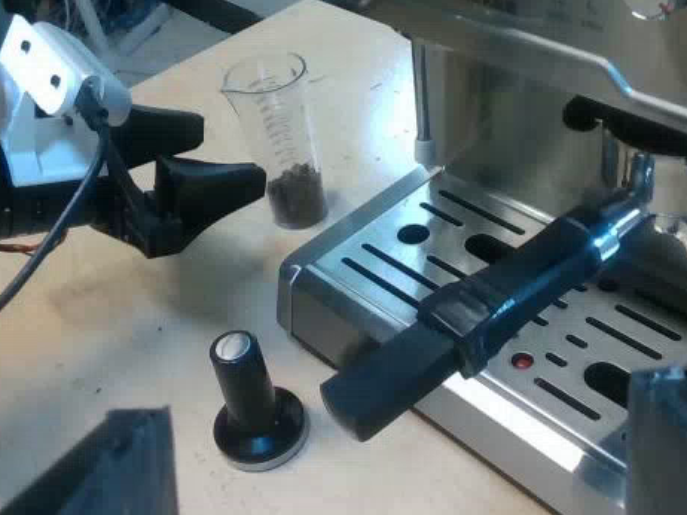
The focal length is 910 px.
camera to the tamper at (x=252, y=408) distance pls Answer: 18.5 in
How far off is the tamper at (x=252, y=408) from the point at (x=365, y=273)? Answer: 3.8 in
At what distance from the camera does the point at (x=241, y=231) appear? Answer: 25.3 in
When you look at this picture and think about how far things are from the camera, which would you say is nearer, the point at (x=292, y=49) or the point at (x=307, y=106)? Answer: the point at (x=307, y=106)
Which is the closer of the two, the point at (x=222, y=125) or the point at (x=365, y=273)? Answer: the point at (x=365, y=273)
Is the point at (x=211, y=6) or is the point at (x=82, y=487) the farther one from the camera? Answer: the point at (x=211, y=6)
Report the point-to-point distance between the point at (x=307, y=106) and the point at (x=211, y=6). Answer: 77.4 in
